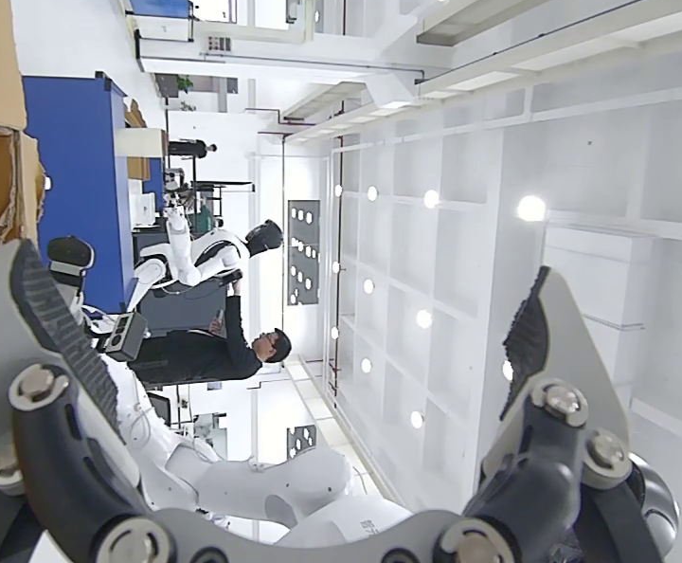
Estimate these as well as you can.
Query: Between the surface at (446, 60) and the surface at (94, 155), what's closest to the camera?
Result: the surface at (94, 155)
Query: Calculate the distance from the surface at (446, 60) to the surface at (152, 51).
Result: 16.2 feet
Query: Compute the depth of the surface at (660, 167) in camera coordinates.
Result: 18.6 feet
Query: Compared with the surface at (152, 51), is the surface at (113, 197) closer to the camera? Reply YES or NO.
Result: YES
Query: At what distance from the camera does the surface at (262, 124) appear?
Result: 30.2 feet
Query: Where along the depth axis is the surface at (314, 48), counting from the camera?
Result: 23.7 feet
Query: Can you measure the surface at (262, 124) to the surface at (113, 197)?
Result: 28.5 feet
